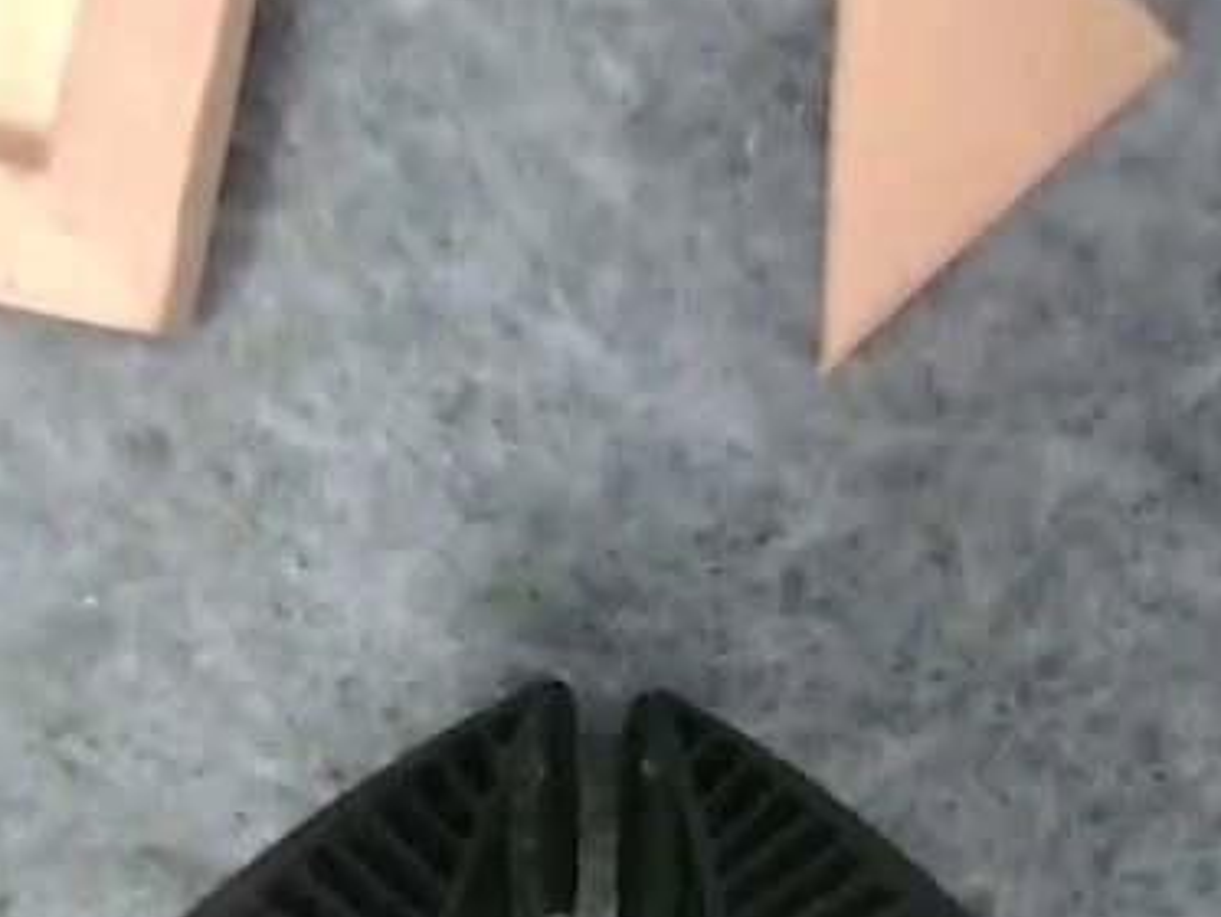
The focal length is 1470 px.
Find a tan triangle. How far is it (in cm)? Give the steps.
Pixel: (960, 40)
Endpoints: (835, 38), (1172, 53)
Apparent size = sqrt((1172 - 835)^2 + (53 - 38)^2) = 337 px
Physical size ≈ 2.5 cm
Distance = focal length * physical size / apparent size = 1470 * 2.5 / 337 = 10.9 cm
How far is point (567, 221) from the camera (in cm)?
11.7
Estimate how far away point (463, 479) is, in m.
0.119
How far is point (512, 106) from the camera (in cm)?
11.6
